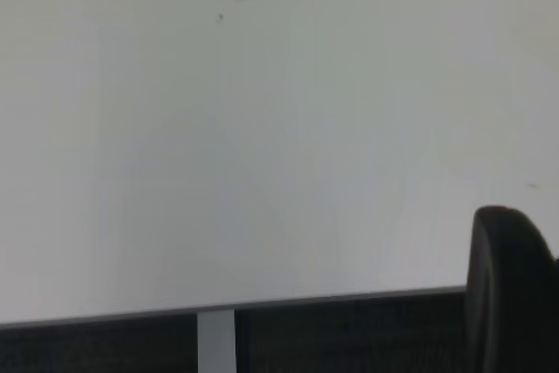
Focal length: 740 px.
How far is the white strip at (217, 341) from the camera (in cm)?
117.2
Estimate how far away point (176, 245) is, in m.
0.47
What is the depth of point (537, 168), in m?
0.50
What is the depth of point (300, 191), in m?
0.49
